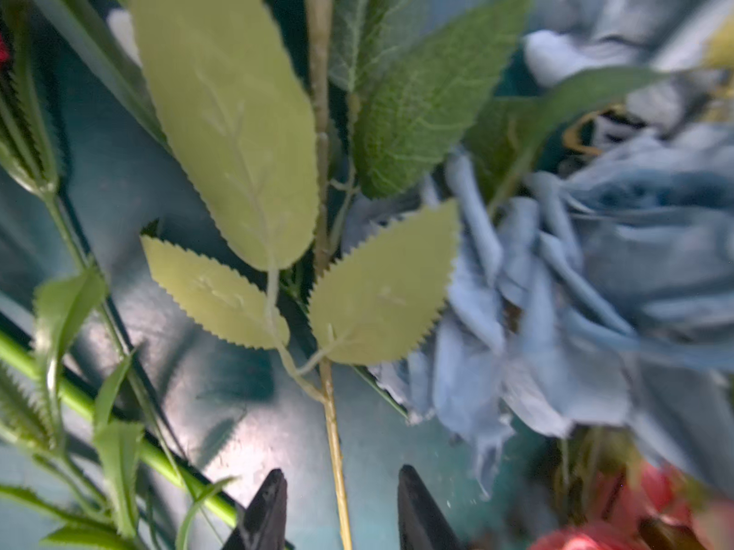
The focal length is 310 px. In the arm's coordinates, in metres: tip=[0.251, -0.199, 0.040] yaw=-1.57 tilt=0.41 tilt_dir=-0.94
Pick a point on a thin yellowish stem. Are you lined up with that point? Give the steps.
Thin yellowish stem: pixel (330, 419)
Going straight down, the gripper lands at: (320, 420)
Offset right in the image ~ 0.003 m
Offset up in the image ~ 0.001 m
Image right, in the arm's axes = (cos(yaw), sin(yaw)) = (cos(-1.57), sin(-1.57)) = (0.001, -1.000)
Image up, in the arm's axes = (-sin(yaw), cos(yaw)) = (1.000, 0.001)
Move = offset right * image right + offset up * image up = 0.003 * (0.001, -1.000) + 0.001 * (1.000, 0.001) = (0.001, -0.003) m
Target = tip + move = (0.251, -0.199) + (0.001, -0.003) = (0.252, -0.202) m
Distance to move = sqrt(0.001**2 + (-0.003)**2) = 0.003 m
Lined up (within 0.02 m)? 0.003 < 0.02, so yes
